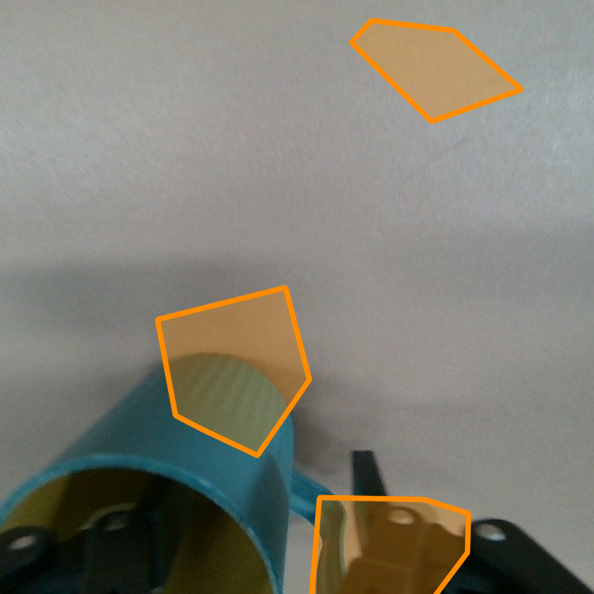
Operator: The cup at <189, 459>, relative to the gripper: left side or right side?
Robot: left
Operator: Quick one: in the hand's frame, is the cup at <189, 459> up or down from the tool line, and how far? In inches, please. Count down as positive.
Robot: -0.9
